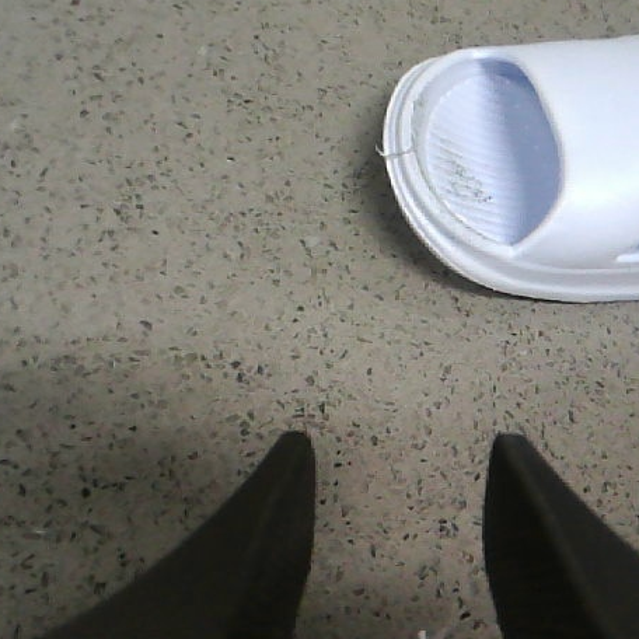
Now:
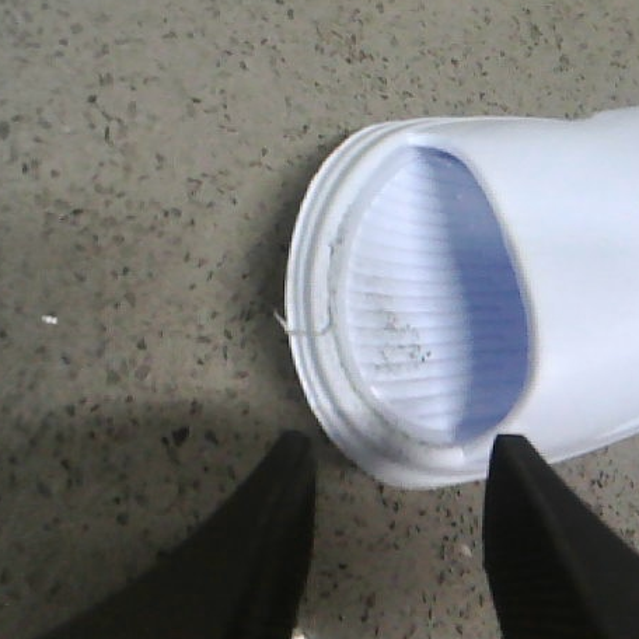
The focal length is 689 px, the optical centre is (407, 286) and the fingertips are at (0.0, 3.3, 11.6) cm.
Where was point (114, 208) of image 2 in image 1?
[270, 101]
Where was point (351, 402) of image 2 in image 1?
[426, 195]
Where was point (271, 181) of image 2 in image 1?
[375, 94]
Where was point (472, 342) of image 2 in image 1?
[523, 193]
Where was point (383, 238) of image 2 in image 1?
[453, 119]
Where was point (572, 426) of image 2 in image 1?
[597, 229]
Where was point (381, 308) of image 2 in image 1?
[453, 160]
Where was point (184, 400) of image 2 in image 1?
[315, 220]
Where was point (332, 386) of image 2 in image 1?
[414, 184]
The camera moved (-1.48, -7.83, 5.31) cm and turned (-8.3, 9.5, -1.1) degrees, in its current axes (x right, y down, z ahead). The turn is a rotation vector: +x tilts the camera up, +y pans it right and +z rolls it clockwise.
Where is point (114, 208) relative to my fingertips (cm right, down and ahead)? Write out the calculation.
Same point in image 1: (270, 101)
Lens distortion: small
Corrected for the turn = (270, 101) rotated by (8.3, -9.5, 1.1) degrees = (140, -28)
Disparity in y = -28 - 208 = -236 px
Pixels from centre = -28 - 286 = -314 px
Depth = (focal length * move down - pixels from centre * move ahead) / disparity = (689 * (-7.83) - (-314) * 5.31) / (-236) = (-5394.87 - (-1667.34)) / (-236) = -3727.53 / (-236) = 15.8 cm
Right of the camera = (x - centre x) * depth / focal length = (114 - 407) * 15.8 / 689 = -6.7 cm
Down from the camera = (y - centre y) * depth / focal length = (208 - 286) * 15.8 / 689 = -1.8 cm
Offset = (right, down, depth) - fingertips = (-6.7, -1.8, 15.8) - (0.0, 3.3, 11.6) = (-6.7, -5.1, 4.2) cm
Between the fingers? no
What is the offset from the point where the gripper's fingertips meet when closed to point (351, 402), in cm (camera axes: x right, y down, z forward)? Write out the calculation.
Same point in image 1: (426, 195)
Lens distortion: small
Corrected for the turn = (426, 195) rotated by (8.3, -9.5, 1.1) degrees = (313, 88)
Disparity in y = 88 - 402 = -314 px
Pixels from centre = 88 - 286 = -198 px
Depth = (focal length * move down - pixels from centre * move ahead) / disparity = (689 * (-7.83) - (-198) * 5.31) / (-314) = (-5394.87 - (-1051.38)) / (-314) = -4343.49 / (-314) = 13.8 cm
Right of the camera = (x - centre x) * depth / focal length = (351 - 407) * 13.8 / 689 = -1.1 cm
Down from the camera = (y - centre y) * depth / focal length = (402 - 286) * 13.8 / 689 = 2.3 cm
Offset = (right, down, depth) - fingertips = (-1.1, 2.3, 13.8) - (0.0, 3.3, 11.6) = (-1.1, -1.0, 2.2) cm
Between the fingers? no
